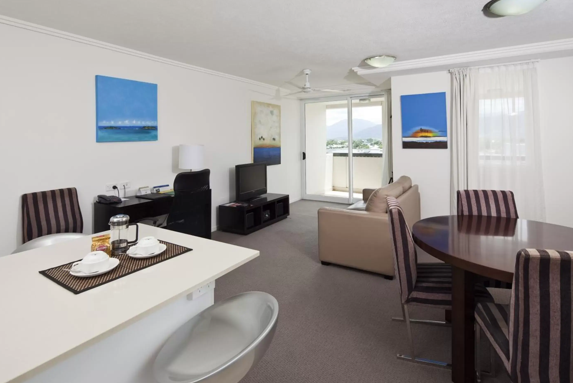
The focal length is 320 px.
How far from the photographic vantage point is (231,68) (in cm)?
473

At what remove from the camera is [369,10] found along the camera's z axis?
277 centimetres

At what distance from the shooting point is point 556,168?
13.5ft

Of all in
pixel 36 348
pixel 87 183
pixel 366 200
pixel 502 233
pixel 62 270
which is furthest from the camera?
pixel 366 200

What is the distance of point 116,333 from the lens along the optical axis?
1.06 meters

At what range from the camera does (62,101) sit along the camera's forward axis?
3.22m

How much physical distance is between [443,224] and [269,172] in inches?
170

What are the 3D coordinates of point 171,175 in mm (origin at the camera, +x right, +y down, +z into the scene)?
(-1582, -226, 4420)

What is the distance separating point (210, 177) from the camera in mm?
4996

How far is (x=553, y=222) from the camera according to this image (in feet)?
13.6

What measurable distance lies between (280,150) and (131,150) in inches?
129

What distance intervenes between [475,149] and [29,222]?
17.3 ft

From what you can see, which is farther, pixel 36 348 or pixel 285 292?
pixel 285 292

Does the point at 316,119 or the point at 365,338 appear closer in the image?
the point at 365,338

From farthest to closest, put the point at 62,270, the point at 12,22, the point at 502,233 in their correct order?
the point at 12,22 → the point at 502,233 → the point at 62,270

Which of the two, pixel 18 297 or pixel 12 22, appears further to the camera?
pixel 12 22

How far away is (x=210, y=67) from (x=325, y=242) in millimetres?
3050

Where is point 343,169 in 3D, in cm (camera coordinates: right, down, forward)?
(131, -50, 727)

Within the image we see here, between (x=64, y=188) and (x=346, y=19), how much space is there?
3.21 m

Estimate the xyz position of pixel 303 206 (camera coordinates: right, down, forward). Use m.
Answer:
(0.37, 0.32, 6.85)

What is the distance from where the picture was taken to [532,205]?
4.22 meters

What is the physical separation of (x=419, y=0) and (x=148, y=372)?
3.09m

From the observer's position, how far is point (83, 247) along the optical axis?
1.63 meters
